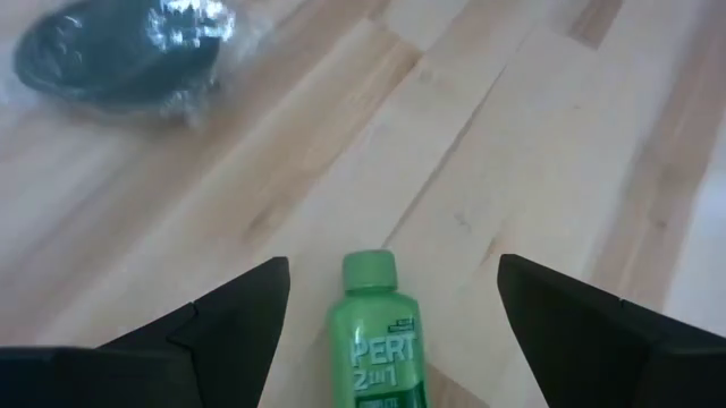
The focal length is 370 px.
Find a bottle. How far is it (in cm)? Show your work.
Position in the image: (372, 339)
Endpoints: (330, 332), (421, 327)
Apparent span = sqrt((421 - 330)^2 + (332 - 327)^2) = 91 px
Actual span: about 3.7 cm
Distance = focal length * actual span / apparent span = 370 * 3.7 / 91 = 15.0 cm
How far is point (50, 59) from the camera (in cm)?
18.4
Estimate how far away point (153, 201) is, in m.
0.173
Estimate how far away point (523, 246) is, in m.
0.190
